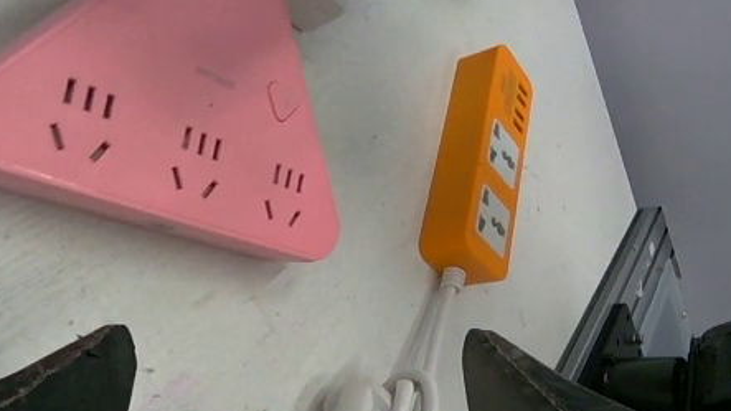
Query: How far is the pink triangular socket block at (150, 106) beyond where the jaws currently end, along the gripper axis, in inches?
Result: The pink triangular socket block at (150, 106) is 3.5 in ahead.
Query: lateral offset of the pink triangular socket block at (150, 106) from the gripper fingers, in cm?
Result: My estimate is 4.9 cm left.
